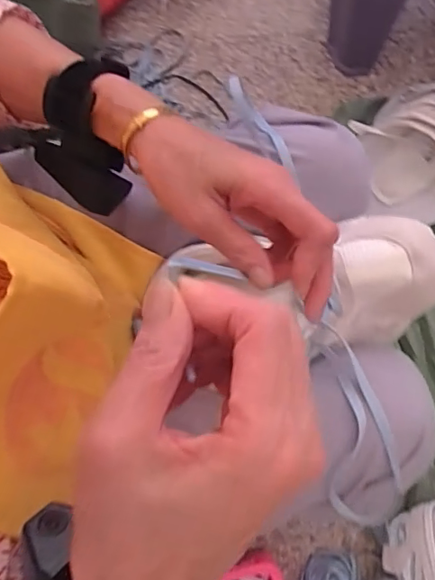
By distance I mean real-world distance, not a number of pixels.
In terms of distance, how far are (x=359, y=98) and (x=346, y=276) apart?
1.986 ft

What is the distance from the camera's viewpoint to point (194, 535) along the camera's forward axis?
176mm

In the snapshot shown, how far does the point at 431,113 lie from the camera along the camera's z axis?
2.336 feet

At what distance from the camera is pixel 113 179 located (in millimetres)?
383

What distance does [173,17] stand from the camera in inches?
36.71

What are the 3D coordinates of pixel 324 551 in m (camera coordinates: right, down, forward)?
(0.168, 0.394, 0.808)

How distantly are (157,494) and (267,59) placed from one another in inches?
34.47

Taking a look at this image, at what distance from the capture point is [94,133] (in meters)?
0.348

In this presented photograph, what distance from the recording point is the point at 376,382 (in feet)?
1.340

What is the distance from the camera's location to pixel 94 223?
44.1cm

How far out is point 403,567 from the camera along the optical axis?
26.94 inches

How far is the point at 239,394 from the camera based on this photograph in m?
0.177

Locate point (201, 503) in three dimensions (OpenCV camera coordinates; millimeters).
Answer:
(-4, 67, 174)

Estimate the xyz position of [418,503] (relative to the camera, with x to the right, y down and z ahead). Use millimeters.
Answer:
(298, 313, 757)

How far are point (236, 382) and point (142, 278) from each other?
263 millimetres
